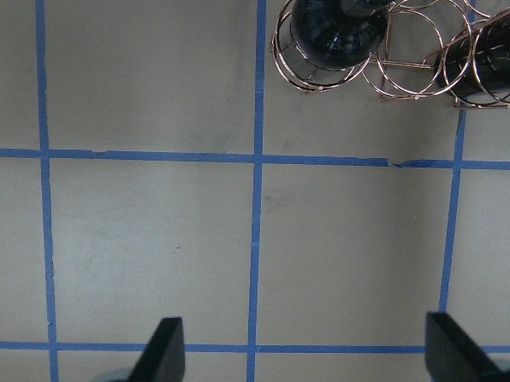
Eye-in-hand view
What advance is still needed to bring the fingertips level with the bottle at 340,14 (millimeters)?
Approx. 114 mm.
Exercise: find the lateral displacement from the fingertips to the bottle at 340,14. Answer in millimeters.
Right 32 mm.
